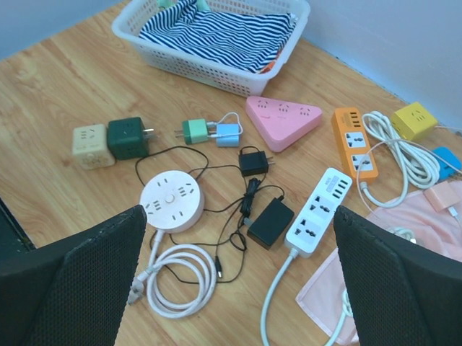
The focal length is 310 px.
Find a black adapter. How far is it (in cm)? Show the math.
Position in the image: (266, 228)
Edge pixels: (251, 237), (290, 209)
Apparent span = sqrt((290 - 251)^2 + (237 - 209)^2) = 48 px
Physical span ≈ 7.7 cm
Depth = focal length * physical span / apparent span = 310 * 7.7 / 48 = 49.7 cm
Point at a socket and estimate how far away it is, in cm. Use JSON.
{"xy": [309, 227], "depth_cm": 49.0}
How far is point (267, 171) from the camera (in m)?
0.56
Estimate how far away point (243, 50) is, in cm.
66.1
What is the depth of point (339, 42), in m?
0.71
